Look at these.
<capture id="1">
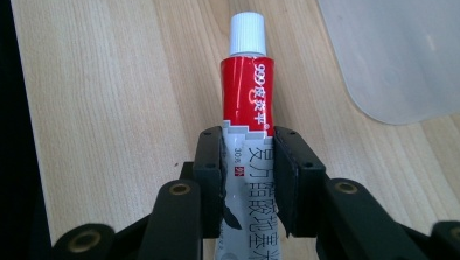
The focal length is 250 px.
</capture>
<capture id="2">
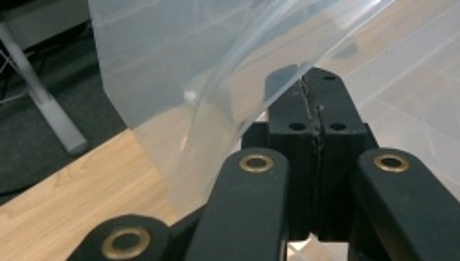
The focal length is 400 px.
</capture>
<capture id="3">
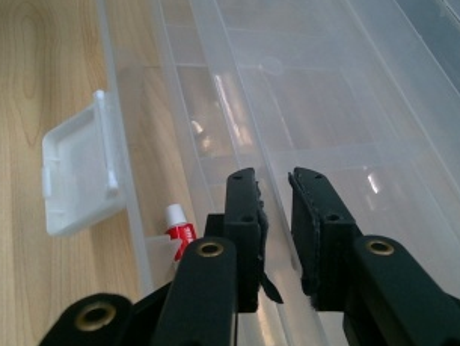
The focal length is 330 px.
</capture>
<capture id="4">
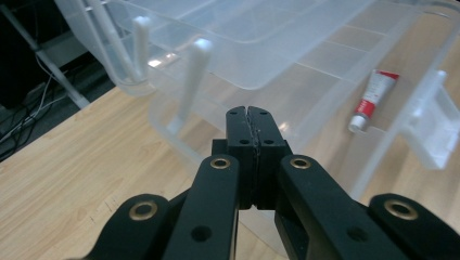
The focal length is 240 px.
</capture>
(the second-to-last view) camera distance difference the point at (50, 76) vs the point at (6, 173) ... 5.2 cm
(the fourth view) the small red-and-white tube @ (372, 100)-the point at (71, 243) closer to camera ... the point at (71, 243)
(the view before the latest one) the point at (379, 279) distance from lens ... 5.9 cm
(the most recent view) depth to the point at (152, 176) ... 29.1 cm
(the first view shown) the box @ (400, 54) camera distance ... 15.2 cm
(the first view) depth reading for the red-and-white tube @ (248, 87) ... 9.3 cm
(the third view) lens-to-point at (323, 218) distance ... 7.7 cm
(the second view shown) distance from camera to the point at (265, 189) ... 7.1 cm
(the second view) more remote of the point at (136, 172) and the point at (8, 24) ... the point at (8, 24)
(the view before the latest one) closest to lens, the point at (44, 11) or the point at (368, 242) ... the point at (368, 242)
